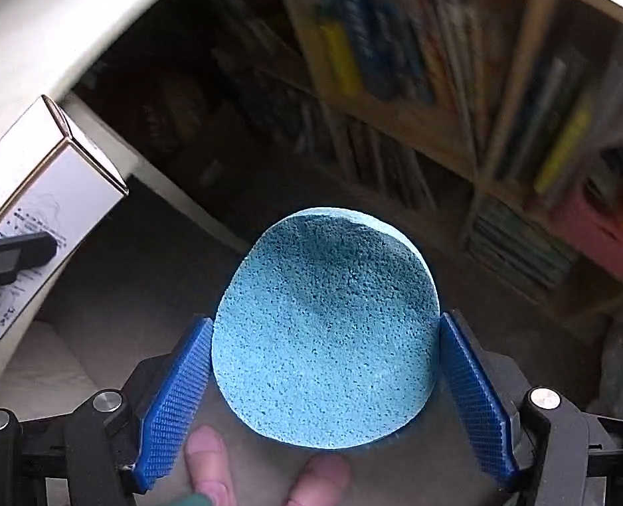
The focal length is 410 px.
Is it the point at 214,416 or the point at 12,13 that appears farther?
the point at 214,416

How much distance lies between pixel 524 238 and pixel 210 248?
71.7 cm

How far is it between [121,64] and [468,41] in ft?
2.303

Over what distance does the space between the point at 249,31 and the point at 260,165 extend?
0.421m

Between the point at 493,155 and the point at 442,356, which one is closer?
the point at 442,356

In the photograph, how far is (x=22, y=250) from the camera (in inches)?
5.31

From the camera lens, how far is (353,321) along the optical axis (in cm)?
11.0

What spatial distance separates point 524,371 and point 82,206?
0.874m

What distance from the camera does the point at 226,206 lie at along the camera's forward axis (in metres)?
0.977

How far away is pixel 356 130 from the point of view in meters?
0.708

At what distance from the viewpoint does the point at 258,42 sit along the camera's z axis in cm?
63.0

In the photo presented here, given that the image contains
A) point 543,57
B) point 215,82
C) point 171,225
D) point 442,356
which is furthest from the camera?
point 171,225

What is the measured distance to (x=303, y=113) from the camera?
0.799 meters

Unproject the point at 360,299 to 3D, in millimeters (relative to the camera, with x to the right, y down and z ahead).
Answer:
(13, 13, 110)

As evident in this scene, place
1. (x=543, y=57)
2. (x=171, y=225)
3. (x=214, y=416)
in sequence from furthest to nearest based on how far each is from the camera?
1. (x=171, y=225)
2. (x=214, y=416)
3. (x=543, y=57)

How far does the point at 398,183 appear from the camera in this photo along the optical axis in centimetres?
83.8

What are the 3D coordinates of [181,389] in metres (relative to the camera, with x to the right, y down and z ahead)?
(-0.030, 0.032, 0.087)

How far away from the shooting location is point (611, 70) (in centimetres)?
24.8

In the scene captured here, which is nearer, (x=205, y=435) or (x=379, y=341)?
(x=379, y=341)

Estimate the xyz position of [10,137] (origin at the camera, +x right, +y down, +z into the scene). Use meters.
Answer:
(-0.137, -0.048, 0.142)

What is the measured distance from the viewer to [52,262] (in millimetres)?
156

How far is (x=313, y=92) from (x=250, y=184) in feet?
1.422

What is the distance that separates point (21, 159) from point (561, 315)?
0.904 meters
